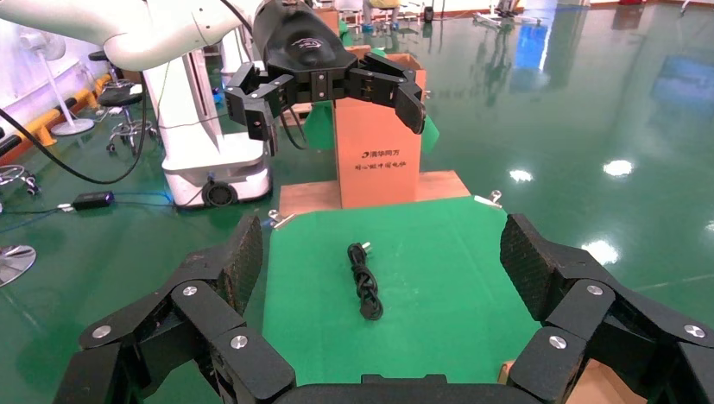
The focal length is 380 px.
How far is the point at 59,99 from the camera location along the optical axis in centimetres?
319.1

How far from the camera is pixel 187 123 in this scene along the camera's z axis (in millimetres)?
1966

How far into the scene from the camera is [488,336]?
0.638m

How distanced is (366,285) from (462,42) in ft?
15.114

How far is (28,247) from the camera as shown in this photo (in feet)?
6.397

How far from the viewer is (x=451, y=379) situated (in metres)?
0.580

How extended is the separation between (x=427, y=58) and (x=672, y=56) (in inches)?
99.82

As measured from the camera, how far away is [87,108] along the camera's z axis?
3.596 m

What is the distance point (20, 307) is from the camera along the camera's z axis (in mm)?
1623

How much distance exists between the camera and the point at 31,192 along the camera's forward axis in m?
2.429

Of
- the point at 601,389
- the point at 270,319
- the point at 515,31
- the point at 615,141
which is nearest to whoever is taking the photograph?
the point at 601,389

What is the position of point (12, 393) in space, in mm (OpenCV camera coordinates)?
(-1206, 670, 1310)

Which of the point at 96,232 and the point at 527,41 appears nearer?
the point at 96,232

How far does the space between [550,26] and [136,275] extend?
5708 mm

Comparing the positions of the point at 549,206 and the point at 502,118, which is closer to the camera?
the point at 549,206

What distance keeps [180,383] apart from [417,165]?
50.75 inches

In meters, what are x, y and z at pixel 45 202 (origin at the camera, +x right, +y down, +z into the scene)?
(-1.931, 0.003, 2.324)

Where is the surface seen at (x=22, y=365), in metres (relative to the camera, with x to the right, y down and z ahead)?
(-1.249, 0.612, 1.397)

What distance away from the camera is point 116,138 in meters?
3.021

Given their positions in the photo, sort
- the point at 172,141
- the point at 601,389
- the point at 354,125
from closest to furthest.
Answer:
the point at 601,389
the point at 354,125
the point at 172,141

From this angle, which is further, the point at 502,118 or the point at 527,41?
the point at 527,41

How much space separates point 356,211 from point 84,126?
330.2 centimetres

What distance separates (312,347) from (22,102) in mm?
3612
